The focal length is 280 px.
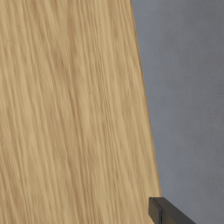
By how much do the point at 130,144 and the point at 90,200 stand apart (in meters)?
0.042

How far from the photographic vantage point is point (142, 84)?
0.173 m

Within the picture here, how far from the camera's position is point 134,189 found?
17.2 centimetres

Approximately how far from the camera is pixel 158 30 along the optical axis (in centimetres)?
68.4

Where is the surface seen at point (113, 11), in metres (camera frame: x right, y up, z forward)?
(0.001, 0.060, 0.170)

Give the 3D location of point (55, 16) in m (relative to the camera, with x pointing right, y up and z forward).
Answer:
(-0.034, 0.056, 0.166)

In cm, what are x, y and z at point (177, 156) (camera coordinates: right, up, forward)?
(15.4, -10.8, 69.4)

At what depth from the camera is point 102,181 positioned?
6.69 inches

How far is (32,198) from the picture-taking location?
16.5cm

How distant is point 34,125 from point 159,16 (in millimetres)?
567

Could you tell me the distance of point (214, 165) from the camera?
0.506 meters

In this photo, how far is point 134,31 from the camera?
172 mm

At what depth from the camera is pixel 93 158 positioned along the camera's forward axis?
0.169 m

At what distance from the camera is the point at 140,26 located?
2.700 feet
